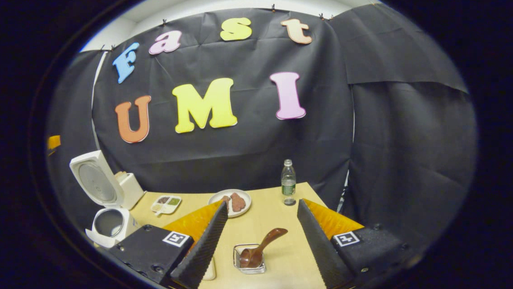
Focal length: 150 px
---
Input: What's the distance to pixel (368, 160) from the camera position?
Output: 70.5cm.
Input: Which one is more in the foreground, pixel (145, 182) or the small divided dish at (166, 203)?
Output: The small divided dish at (166, 203).
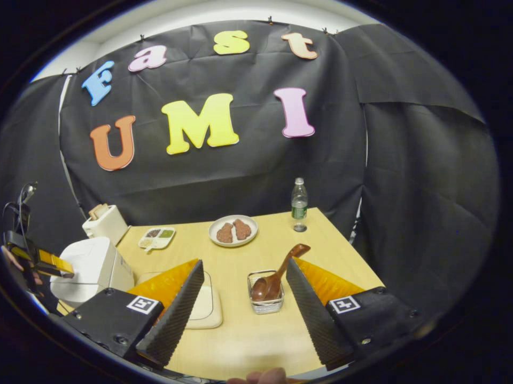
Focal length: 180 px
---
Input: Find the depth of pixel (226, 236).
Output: 63.6cm.
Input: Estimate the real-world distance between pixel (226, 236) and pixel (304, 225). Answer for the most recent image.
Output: 31.0cm.
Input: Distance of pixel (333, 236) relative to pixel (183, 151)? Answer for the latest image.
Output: 78.3cm.
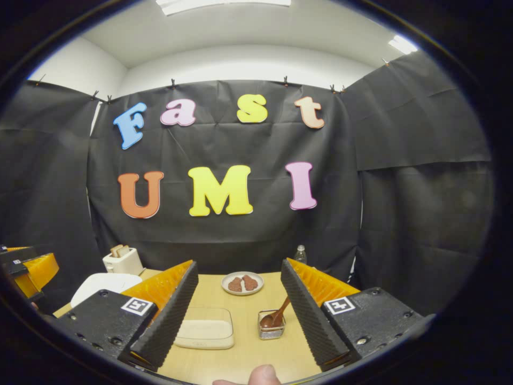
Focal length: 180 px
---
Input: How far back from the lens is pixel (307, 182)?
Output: 103.2cm.
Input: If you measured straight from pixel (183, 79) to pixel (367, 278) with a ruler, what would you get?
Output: 214.6cm.
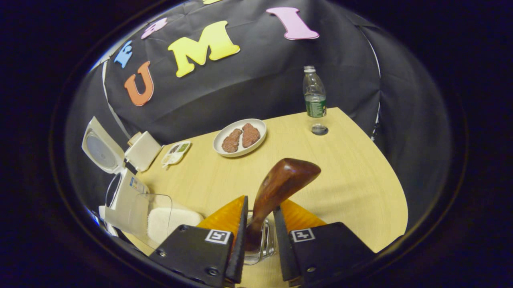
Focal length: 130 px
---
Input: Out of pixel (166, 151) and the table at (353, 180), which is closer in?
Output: The table at (353, 180).
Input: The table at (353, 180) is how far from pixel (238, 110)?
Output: 56.8cm.
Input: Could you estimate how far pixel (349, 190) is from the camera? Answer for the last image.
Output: 19.1cm.
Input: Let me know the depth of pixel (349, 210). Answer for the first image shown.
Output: 85.5cm.
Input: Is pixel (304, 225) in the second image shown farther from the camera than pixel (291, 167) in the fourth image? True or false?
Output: True.
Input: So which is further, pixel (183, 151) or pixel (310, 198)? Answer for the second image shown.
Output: Pixel (310, 198).
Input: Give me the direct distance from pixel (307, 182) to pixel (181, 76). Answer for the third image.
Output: 135.1cm.
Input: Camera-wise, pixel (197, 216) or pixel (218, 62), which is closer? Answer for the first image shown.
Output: Pixel (197, 216).
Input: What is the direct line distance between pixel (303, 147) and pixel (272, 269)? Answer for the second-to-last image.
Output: 89.2cm.
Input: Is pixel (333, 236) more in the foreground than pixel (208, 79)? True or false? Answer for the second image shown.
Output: True.
